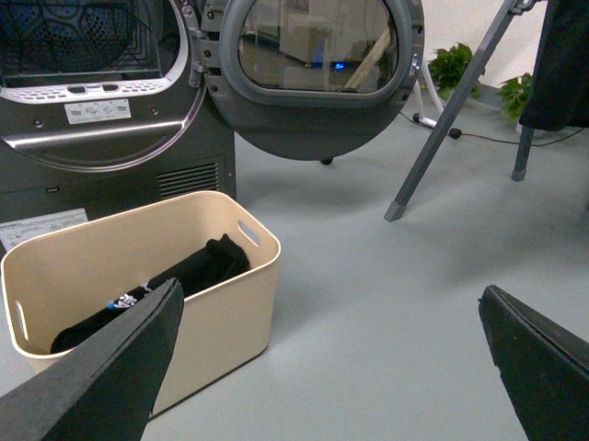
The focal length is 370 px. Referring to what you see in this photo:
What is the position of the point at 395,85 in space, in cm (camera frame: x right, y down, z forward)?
(26.0, -36.0, 94.0)

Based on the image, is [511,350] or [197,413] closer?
[511,350]

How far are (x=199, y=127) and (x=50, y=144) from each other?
1.044ft

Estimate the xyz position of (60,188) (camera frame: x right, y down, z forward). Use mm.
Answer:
(-514, -82, 802)

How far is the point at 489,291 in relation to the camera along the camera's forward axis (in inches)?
3.87

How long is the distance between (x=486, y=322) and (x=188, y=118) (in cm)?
88.9

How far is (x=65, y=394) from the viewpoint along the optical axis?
0.06 metres

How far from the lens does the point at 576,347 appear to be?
75 mm

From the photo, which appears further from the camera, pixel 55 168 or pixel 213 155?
pixel 213 155

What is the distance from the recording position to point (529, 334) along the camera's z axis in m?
0.08

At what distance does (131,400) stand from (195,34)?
884mm

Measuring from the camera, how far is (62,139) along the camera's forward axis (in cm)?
76.9

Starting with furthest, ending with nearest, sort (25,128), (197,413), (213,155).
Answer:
(213,155) > (25,128) > (197,413)

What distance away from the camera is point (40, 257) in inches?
22.98

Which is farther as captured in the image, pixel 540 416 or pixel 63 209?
pixel 63 209

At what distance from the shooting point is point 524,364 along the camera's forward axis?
84 millimetres

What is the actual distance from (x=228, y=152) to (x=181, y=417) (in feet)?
2.07

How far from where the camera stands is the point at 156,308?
0.279 feet

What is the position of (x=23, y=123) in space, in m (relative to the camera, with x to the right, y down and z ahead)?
(-0.545, -0.206, 0.732)

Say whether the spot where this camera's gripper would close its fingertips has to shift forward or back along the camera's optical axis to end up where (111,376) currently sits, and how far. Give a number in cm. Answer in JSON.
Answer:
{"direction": "back", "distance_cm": 3.3}

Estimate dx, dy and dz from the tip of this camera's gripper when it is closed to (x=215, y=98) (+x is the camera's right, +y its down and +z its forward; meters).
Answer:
(-0.194, -0.317, 0.759)

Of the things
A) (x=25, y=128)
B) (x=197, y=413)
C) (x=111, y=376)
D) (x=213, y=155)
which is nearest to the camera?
(x=111, y=376)

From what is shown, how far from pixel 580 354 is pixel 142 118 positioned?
905 mm

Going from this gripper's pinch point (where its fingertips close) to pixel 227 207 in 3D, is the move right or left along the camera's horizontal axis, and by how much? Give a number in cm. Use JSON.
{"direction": "left", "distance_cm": 14.4}

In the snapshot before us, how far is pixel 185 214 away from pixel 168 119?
0.874 ft

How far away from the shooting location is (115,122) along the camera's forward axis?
812mm

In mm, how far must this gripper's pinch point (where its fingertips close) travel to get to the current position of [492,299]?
42
